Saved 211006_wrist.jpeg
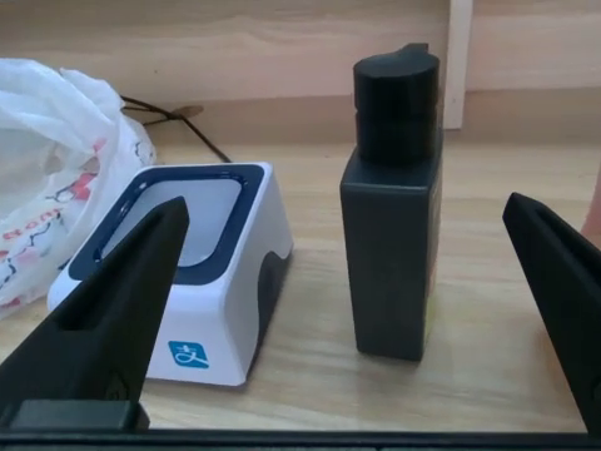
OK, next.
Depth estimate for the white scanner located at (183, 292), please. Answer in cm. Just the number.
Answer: 18
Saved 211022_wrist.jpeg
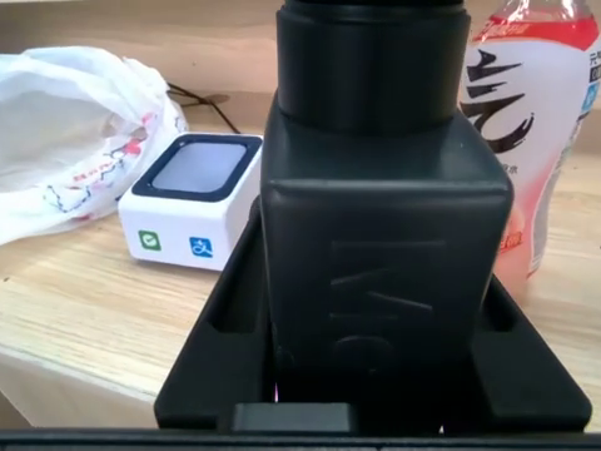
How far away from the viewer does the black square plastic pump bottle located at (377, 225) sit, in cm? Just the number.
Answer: 6
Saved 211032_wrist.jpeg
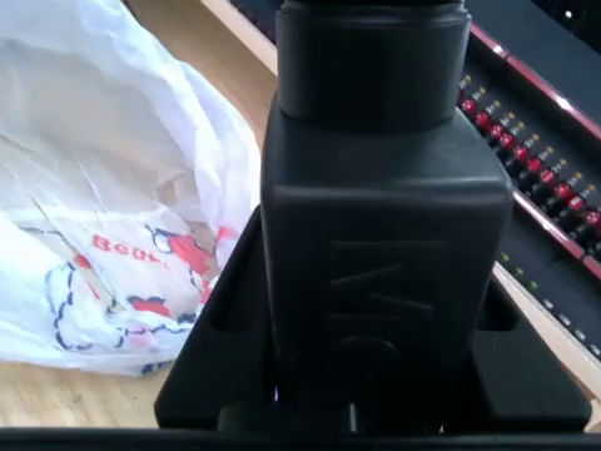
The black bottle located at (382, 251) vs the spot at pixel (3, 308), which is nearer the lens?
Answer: black bottle located at (382, 251)
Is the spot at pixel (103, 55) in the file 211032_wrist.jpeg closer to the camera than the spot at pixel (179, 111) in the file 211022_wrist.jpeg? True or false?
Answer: true
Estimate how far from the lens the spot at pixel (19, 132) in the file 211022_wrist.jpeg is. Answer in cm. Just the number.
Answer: 54
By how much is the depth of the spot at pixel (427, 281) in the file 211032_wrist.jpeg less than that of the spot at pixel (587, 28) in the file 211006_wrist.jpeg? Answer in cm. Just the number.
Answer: 32
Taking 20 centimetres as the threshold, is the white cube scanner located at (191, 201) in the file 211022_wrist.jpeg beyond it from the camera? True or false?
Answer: true
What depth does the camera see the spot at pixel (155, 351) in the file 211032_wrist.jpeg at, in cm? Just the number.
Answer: 23
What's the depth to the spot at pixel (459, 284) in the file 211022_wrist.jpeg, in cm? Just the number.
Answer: 6
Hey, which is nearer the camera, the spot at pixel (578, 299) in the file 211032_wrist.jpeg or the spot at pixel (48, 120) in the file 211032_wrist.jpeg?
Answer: spot at pixel (48, 120) in the file 211032_wrist.jpeg
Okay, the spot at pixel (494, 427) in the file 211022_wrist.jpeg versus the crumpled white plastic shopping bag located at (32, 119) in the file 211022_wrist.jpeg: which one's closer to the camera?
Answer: spot at pixel (494, 427) in the file 211022_wrist.jpeg
